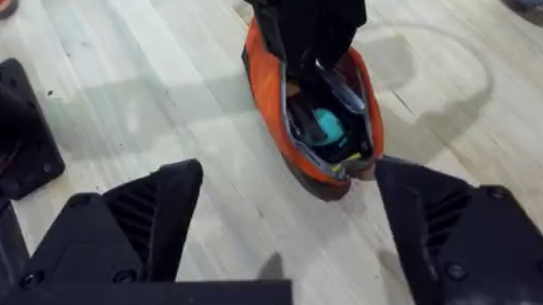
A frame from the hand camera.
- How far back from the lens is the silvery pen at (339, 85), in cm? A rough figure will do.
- The silvery pen at (339, 85) sits about 35cm away.
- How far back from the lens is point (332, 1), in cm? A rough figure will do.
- Point (332, 1) sits about 29cm away.
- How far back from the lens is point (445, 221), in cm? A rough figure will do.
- Point (445, 221) sits about 13cm away.
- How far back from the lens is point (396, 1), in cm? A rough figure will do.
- Point (396, 1) sits about 50cm away.
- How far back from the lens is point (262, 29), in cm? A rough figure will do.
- Point (262, 29) sits about 31cm away.
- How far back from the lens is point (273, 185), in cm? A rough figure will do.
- Point (273, 185) sits about 43cm away.
